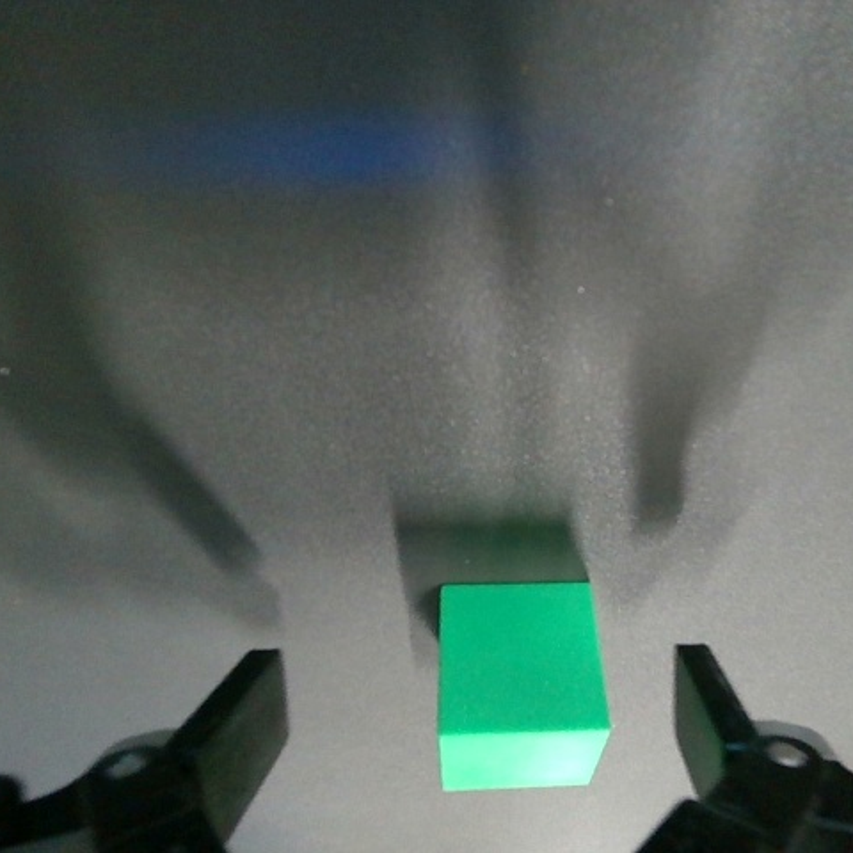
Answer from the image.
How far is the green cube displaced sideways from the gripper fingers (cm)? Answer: Right by 1.0 centimeters
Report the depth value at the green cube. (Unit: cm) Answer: Around 14.1 centimeters
